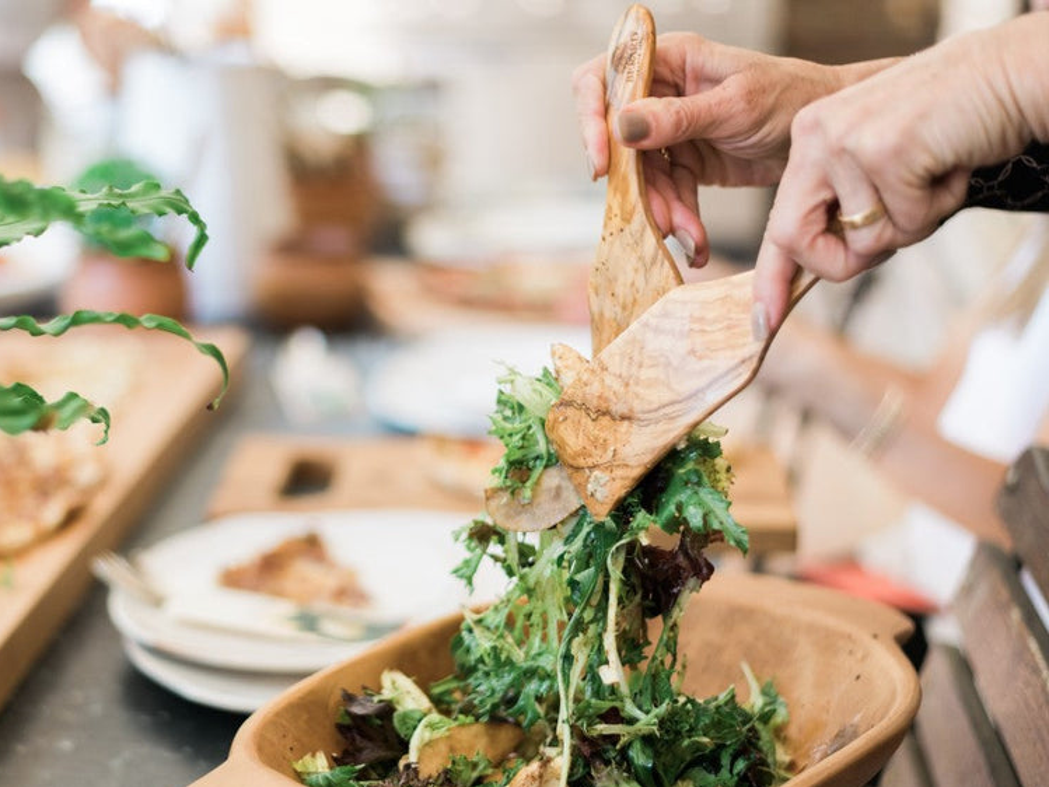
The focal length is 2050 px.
Q: How much distance separates the camera from the wooden serving spoon at (x=657, y=385) in feet? Leave out the unit.
A: 3
Q: Let me know the depth of the wooden serving board at (x=444, y=478). Measure in feet. Leave out the unit.
A: 5
